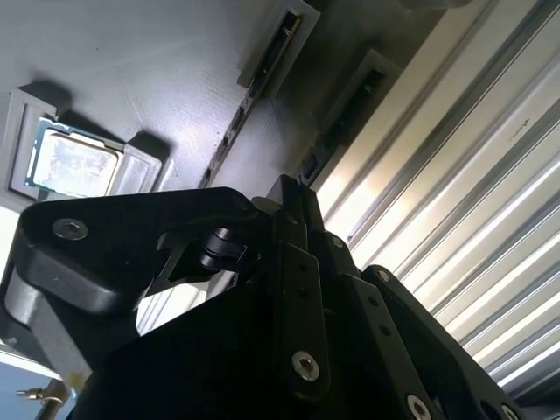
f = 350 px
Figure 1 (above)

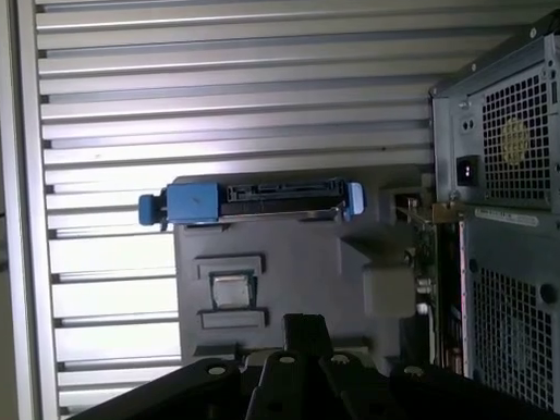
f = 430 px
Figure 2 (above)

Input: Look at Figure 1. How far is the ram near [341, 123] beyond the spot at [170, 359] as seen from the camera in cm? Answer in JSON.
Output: {"result_cm": 9.2}
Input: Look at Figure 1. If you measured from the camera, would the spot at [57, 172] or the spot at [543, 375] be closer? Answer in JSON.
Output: {"result": "spot at [57, 172]"}
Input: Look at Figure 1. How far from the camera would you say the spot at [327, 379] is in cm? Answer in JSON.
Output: {"result_cm": 6.2}
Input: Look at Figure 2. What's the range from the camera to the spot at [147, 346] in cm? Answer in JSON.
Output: {"result_cm": 38.3}
